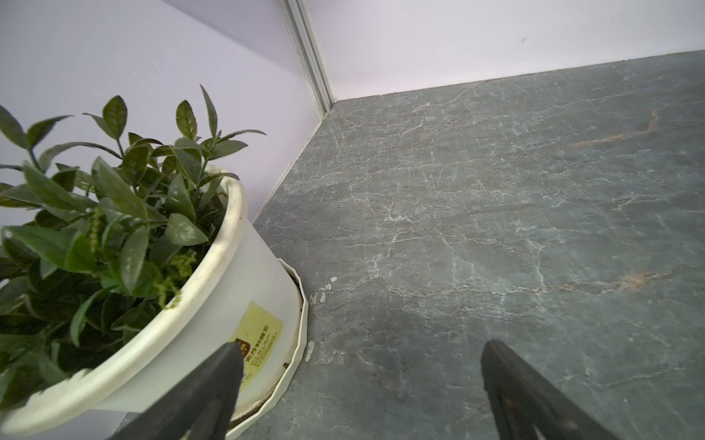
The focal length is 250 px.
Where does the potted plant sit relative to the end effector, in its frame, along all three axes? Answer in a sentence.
To bring the fingertips to the potted plant, the gripper must move 100 mm to the left, 12 mm up and 33 mm forward.
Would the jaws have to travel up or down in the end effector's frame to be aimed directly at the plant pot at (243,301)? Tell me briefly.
It's down.
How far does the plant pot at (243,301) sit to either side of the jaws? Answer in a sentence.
The side-to-side move that centers the gripper on the plant pot is 73 mm to the left.
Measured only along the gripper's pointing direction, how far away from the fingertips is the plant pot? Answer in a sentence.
In the pointing direction, the distance still to close between the jaws and the plant pot is 62 mm.
